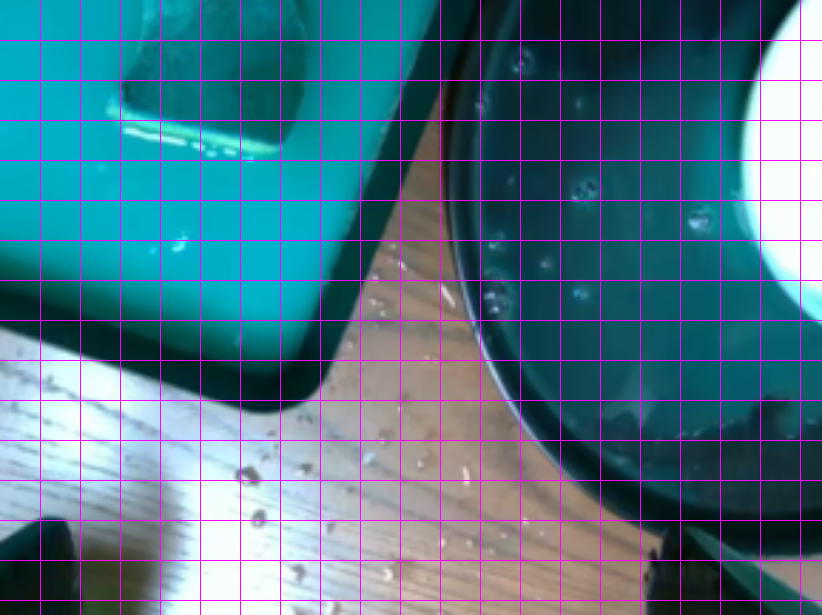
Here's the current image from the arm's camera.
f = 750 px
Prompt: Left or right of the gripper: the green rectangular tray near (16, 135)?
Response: Left.

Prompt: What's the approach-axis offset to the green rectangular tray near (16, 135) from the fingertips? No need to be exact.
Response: About 8 in.

